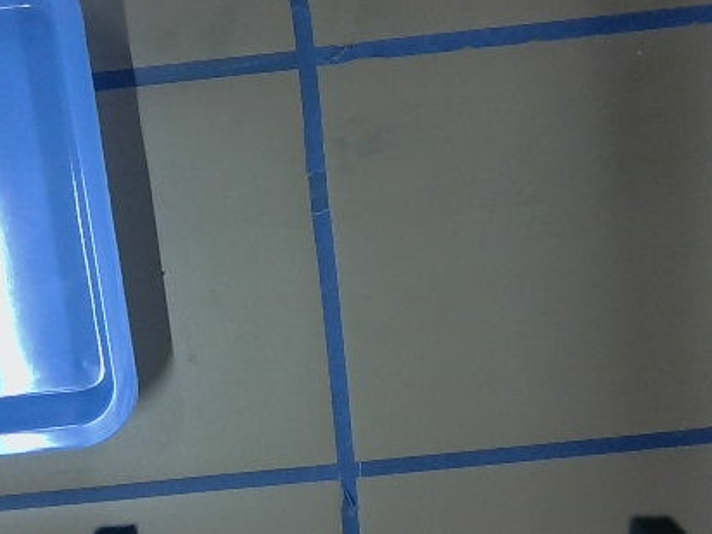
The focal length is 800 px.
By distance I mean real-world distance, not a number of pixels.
How long would a straight line from the point at (517,232) to the point at (38,500) be? No need to be exact.
=> 324 mm or so.
Give me the range from the camera to the point at (555,529). No need to be exact.
=> 495 mm, roughly.
distance from the point at (33,272) to the point at (108,99)? No need to be exact.
=> About 107 mm, straight-line.
What depth does the camera see the point at (33,272) at? No need to be exact.
=> Roughly 449 mm.
distance from camera to the point at (455,132)? No need to be exact.
=> I'd say 445 mm.
Give me the range from the camera to the point at (517,232). No need to be exact.
=> Somewhere near 458 mm.
